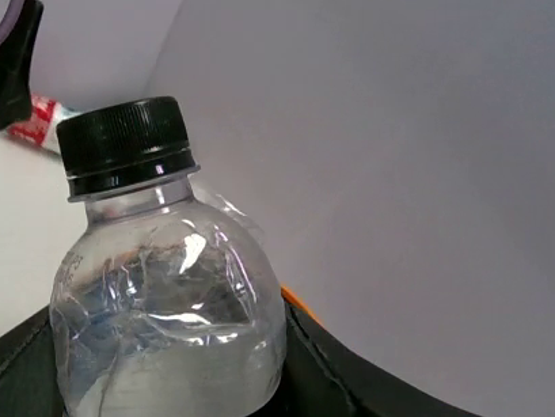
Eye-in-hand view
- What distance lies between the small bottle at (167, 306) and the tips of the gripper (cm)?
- ~4 centimetres
